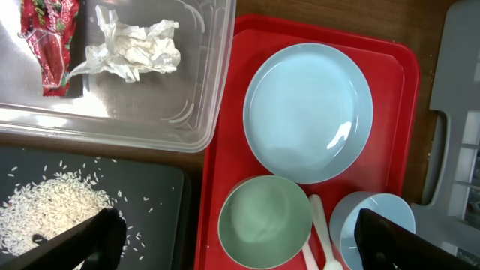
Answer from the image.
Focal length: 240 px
* **the red wrapper at pixel 49,15 alignment move from the gripper's centerline (mm; count right and up as positive):** (-207, 74)
* **axial distance tip to the cup at pixel 265,221 (mm):** 184
* **the light blue plate at pixel 309,107 distance from fingertips (mm):** 272
* **the red wrapper at pixel 49,15 distance along gripper axis (mm):** 221
